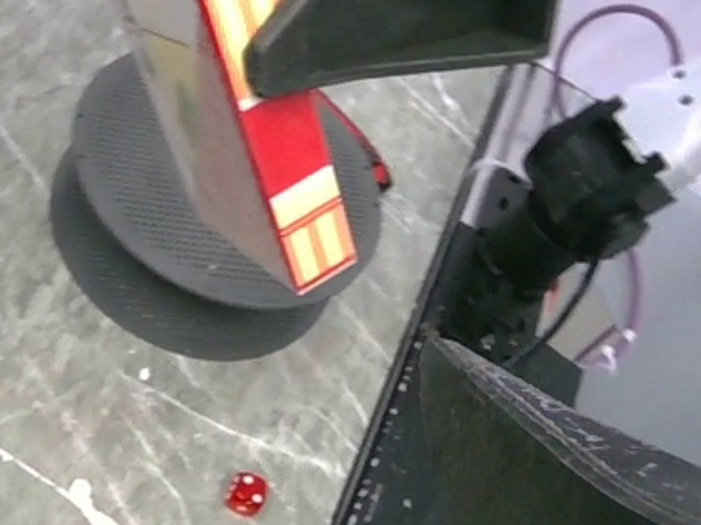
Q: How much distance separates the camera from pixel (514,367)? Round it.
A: 0.60 metres
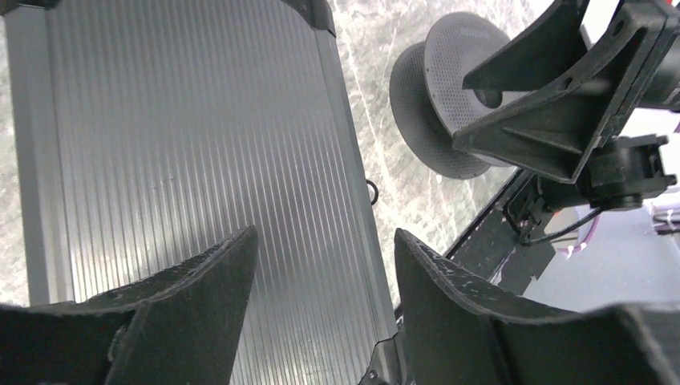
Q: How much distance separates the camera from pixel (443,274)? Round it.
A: 0.09 metres
